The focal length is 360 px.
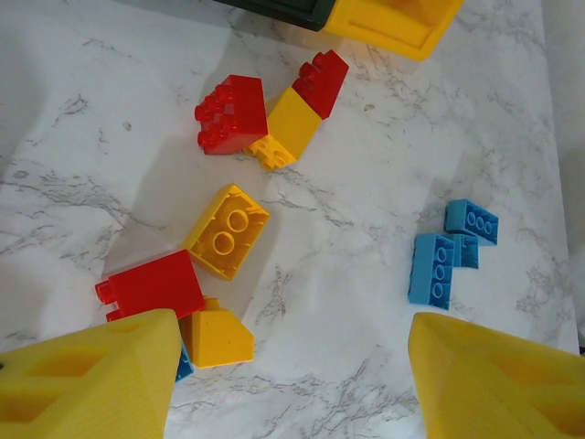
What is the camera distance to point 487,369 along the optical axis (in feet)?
0.21

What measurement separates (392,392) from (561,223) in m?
0.42

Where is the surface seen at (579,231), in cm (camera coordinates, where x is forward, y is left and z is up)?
(55.5, -45.2, -2.2)

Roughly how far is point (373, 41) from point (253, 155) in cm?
13.9

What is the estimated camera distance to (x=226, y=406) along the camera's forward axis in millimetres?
218

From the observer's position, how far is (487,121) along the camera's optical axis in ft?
1.42

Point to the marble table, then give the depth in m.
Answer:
(366,312), 0.290 m

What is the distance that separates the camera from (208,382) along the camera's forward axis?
21.3 cm

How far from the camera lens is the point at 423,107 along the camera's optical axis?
361 mm

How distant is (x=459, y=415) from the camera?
68 mm

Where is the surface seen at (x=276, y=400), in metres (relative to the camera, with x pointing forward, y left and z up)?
(0.237, 0.010, -0.121)

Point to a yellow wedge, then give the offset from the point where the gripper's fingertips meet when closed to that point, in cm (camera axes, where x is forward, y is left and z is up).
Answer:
[215,339], offset (9.1, 4.1, -3.4)

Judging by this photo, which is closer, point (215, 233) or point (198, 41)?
point (215, 233)

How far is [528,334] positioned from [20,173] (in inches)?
21.09

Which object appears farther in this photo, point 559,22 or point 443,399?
point 559,22

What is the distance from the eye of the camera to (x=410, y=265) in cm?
32.8

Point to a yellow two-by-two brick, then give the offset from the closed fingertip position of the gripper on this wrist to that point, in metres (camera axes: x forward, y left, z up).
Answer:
[229, 230], offset (0.113, 0.037, 0.023)

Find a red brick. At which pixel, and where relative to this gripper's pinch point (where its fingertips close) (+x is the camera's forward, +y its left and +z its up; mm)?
(151, 284), offset (75, 68, -2)

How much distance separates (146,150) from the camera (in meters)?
0.20

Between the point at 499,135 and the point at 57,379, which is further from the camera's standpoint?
the point at 499,135

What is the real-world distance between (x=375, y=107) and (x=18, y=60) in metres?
0.26
